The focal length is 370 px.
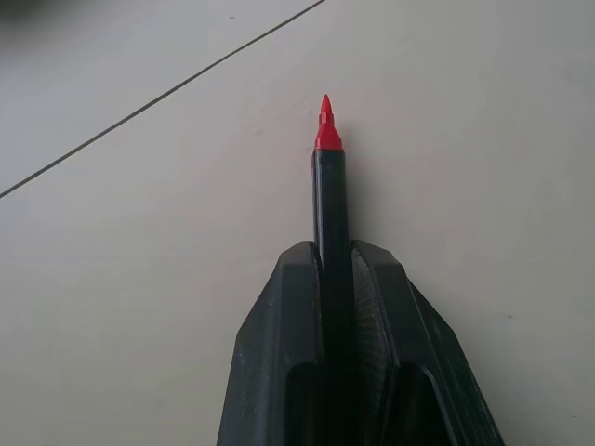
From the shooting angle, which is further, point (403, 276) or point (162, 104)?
point (162, 104)

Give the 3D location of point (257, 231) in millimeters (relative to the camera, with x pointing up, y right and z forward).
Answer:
(-2, -12, 108)

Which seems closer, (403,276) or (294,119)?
(403,276)

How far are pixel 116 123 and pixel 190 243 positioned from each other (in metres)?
0.064

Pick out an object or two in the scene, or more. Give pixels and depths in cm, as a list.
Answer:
- thin black red-tipped marker [328,200]: 9.8 cm

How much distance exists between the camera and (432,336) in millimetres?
65

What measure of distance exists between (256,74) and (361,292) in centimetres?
9.9

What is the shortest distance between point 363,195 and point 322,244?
2.7 cm

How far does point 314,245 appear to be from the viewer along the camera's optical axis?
0.315 ft

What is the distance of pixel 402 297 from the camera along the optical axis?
6.8cm

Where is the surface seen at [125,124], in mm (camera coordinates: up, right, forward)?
(37, -64, 135)

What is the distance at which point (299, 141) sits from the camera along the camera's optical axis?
0.121m

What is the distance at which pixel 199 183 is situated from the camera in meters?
0.118

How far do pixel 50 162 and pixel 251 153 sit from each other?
0.074m

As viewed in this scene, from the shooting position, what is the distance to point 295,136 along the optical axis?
4.81 inches

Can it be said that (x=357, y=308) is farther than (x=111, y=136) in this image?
No

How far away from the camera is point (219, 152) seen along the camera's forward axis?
124 mm

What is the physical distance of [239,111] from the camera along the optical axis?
13.2 centimetres
